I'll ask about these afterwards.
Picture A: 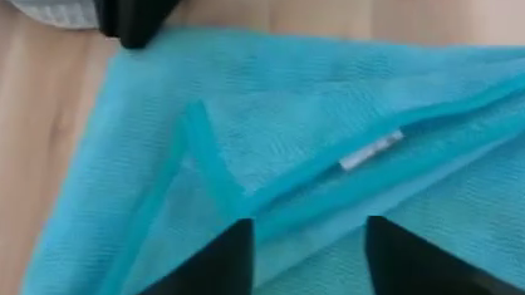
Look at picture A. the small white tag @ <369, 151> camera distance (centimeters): 13.9
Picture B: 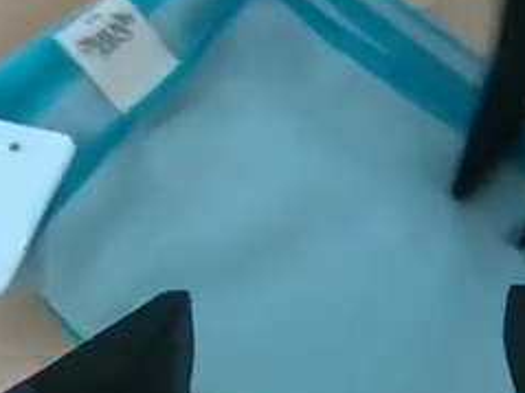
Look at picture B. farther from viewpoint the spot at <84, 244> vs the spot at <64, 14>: spot at <64, 14>
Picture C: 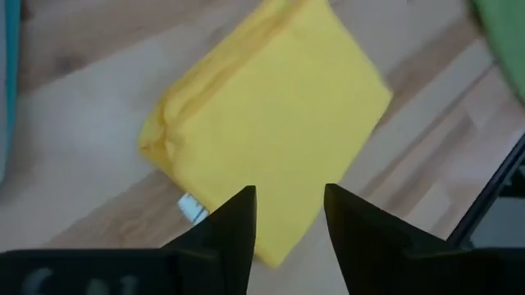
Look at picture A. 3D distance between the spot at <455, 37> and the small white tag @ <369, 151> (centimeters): 7.4
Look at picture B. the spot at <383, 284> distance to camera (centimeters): 21.1
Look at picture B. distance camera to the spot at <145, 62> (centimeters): 23.6
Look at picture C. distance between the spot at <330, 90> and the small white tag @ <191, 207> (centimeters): 15.5
